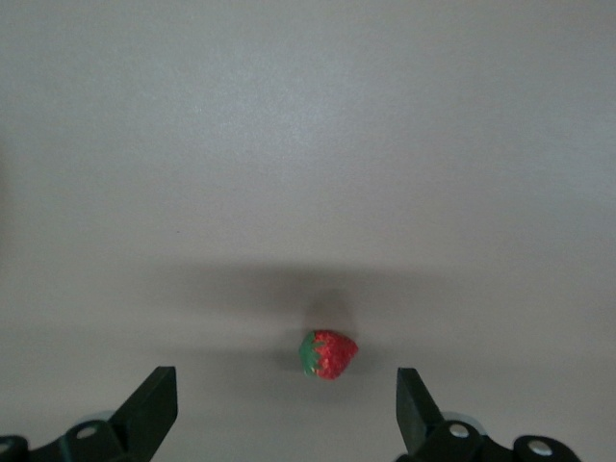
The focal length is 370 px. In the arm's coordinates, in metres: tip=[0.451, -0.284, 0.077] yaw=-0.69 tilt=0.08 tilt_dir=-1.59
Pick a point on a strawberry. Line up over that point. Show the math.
Strawberry: pixel (325, 350)
Where the gripper would land: (289, 310)
Offset right in the image ≈ 0.022 m
Offset up in the image ≈ -0.018 m
Image right, in the arm's axes = (cos(yaw), sin(yaw)) = (cos(-0.69), sin(-0.69)) = (0.771, -0.637)
Image up, in the arm's axes = (-sin(yaw), cos(yaw)) = (0.637, 0.771)
Move = offset right × image right + offset up × image up = 0.022 × (0.771, -0.637) + (-0.018) × (0.637, 0.771) = (0.005, -0.028) m
Target = tip + move = (0.451, -0.284) + (0.005, -0.028) = (0.456, -0.312) m
Distance to move = √(0.005² + (-0.028)²) = 0.028 m
Lined up before the move (within 0.02 m)? 0.028 ≥ 0.02, so no
